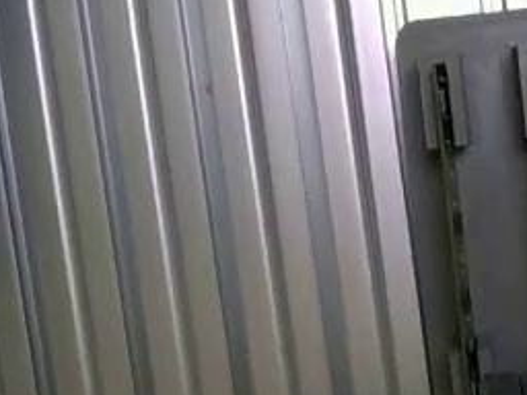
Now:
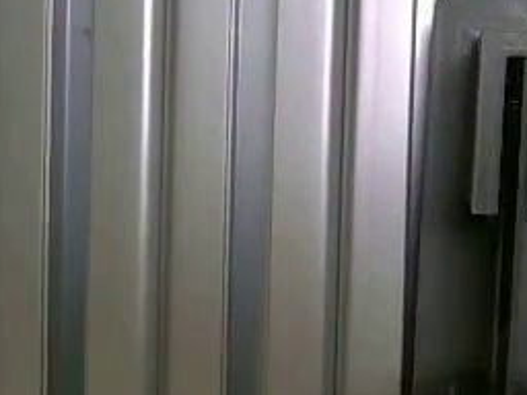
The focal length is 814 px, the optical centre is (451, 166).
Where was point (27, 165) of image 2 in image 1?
[187, 166]
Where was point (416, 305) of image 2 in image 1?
[412, 209]
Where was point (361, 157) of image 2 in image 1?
[369, 131]
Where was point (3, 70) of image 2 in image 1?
[166, 116]
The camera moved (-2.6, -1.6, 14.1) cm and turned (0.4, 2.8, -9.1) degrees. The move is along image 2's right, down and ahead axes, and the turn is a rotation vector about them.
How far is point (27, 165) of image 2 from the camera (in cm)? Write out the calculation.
Same point in image 1: (187, 166)
Lens distortion: small
Corrected for the turn = (187, 166) rotated by (-0.4, -2.8, 9.1) degrees = (145, 126)
Parallax in x = 145 - 27 = 118 px
Pixels from centre = 145 - 451 = -306 px
Depth = (focal length * move right - pixels from centre * move ahead) / parallax = (814 * (-2.6) - (-306) * 14.1) / 118 = (-2116.4 - (-4314.6)) / 118 = 2198.2 / 118 = 18.6 cm
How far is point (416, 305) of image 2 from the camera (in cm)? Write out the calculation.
Same point in image 1: (412, 209)
Lens distortion: small
Corrected for the turn = (412, 209) rotated by (-0.4, -2.8, 9.1) degrees = (365, 205)
Parallax in y = 205 - 305 = -100 px
Pixels from centre = 205 - 166 = 39 px
Depth = (focal length * move down - pixels from centre * move ahead) / parallax = (814 * (-1.6) - 39 * 14.1) / (-100) = (-1302.4 - 549.9) / (-100) = -1852.3 / (-100) = 18.5 cm
